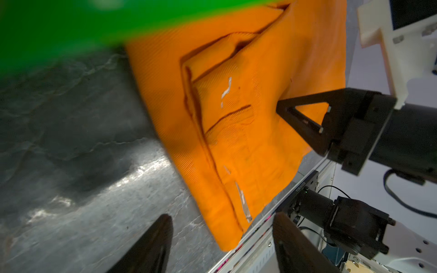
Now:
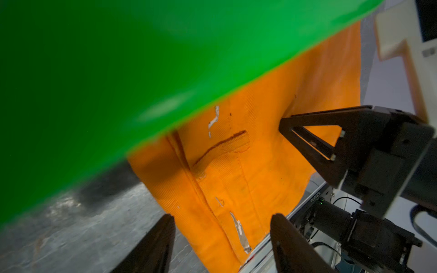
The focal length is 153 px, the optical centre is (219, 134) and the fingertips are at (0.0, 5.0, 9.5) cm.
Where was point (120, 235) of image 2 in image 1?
[99, 231]
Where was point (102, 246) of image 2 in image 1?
[79, 243]
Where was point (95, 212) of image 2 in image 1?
[70, 209]
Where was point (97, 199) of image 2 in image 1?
[71, 195]
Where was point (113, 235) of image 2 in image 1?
[91, 232]
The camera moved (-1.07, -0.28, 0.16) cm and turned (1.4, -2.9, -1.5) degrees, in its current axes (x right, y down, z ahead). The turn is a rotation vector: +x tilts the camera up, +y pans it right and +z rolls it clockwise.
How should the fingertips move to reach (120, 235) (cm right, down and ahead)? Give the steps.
Match in image 1: (99, 231)
Lens distortion: small
Without the rotation = (99, 231) rotated by (-1.4, 2.9, 1.5) degrees = (107, 229)
Disparity in x = 107 - 120 = -13 px
Pixels from centre = 107 - 219 = -112 px
Depth = (focal length * move right - pixels from centre * move ahead) / disparity = (153 * (-1.07) - (-112) * 0.16) / (-13) = (-163.71 - (-17.92)) / (-13) = -145.79 / (-13) = 11.2 cm
Right of the camera ~ -7.2 cm
Down from the camera ~ 6.9 cm
From the fingertips = (right, down, depth) - fingertips = (-7.2, 6.9, 11.2) - (0.0, 5.0, 9.5) = (-7.2, 1.9, 1.7) cm
If I closed now, would that point be between the fingertips? no
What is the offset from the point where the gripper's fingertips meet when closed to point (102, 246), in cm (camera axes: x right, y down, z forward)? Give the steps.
Match in image 1: (79, 243)
Lens distortion: small
Without the rotation = (79, 243) rotated by (-1.4, 2.9, 1.5) degrees = (88, 240)
Disparity in x = 88 - 102 = -14 px
Pixels from centre = 88 - 219 = -131 px
Depth = (focal length * move right - pixels from centre * move ahead) / disparity = (153 * (-1.07) - (-131) * 0.16) / (-14) = (-163.71 - (-20.96)) / (-14) = -142.75 / (-14) = 10.2 cm
Right of the camera ~ -7.8 cm
Down from the camera ~ 7.0 cm
From the fingertips = (right, down, depth) - fingertips = (-7.8, 7.0, 10.2) - (0.0, 5.0, 9.5) = (-7.8, 2.0, 0.7) cm
If I closed now, would that point be between the fingertips? no
